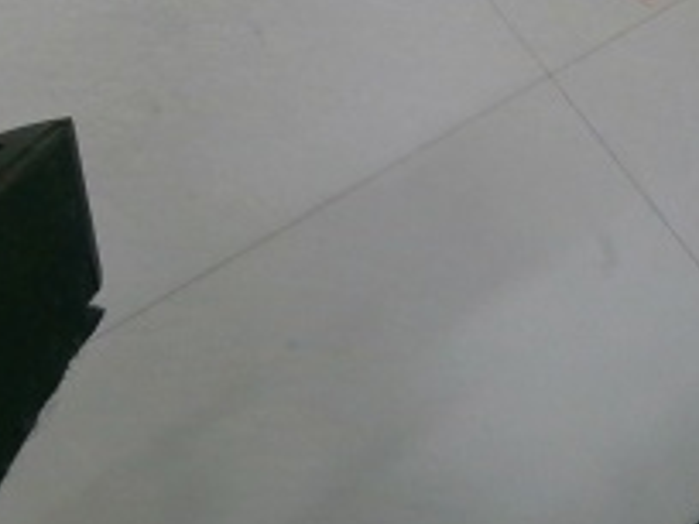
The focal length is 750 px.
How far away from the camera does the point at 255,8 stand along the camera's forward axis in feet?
0.635

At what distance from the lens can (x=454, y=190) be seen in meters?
0.183

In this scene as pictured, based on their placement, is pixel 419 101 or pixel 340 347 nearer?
pixel 340 347

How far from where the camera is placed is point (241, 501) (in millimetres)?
157

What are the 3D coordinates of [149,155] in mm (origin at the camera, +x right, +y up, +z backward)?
(-47, 25, -178)

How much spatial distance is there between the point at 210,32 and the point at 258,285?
6.9cm

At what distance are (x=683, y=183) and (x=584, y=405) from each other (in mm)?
67

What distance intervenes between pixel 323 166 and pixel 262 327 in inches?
1.66

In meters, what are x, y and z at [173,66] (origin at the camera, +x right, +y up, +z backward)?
(-0.044, 0.049, -0.186)

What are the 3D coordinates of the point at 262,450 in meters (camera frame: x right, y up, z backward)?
(-0.018, -0.039, -0.160)

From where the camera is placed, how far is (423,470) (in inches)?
6.38

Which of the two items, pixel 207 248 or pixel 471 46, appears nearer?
pixel 207 248

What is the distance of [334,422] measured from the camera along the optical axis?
6.43 inches

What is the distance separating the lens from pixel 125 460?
0.515 feet

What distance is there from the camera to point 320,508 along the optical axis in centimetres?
15.8

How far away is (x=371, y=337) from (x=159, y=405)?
0.048m

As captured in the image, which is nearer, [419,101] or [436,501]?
[436,501]

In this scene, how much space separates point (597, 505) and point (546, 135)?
0.299 ft

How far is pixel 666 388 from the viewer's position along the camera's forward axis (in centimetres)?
17.3

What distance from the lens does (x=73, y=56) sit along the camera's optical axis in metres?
0.184

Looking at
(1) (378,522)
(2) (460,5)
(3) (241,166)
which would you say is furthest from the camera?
(2) (460,5)

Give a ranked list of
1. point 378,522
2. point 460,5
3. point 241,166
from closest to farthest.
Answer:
point 378,522
point 241,166
point 460,5

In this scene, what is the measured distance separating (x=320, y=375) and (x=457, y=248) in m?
0.045
